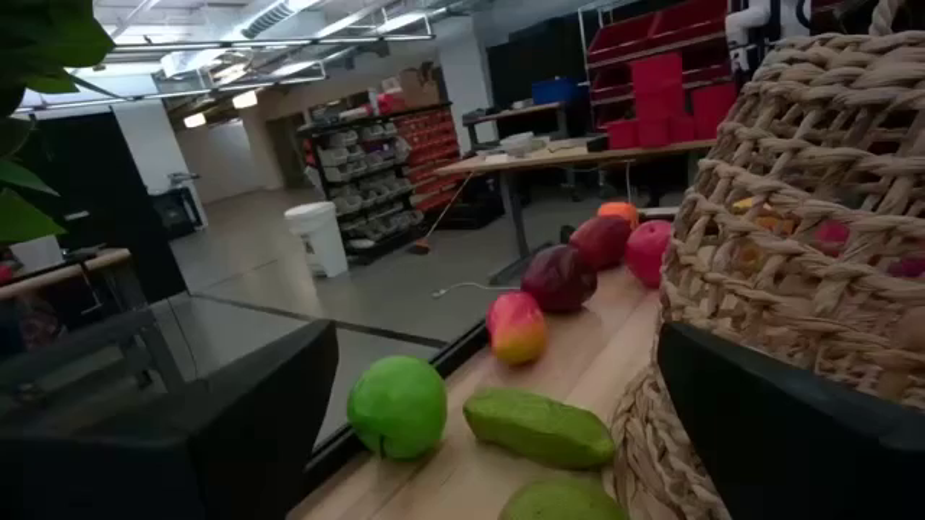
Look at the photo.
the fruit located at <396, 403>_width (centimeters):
7.7
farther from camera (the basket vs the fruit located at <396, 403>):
fruit
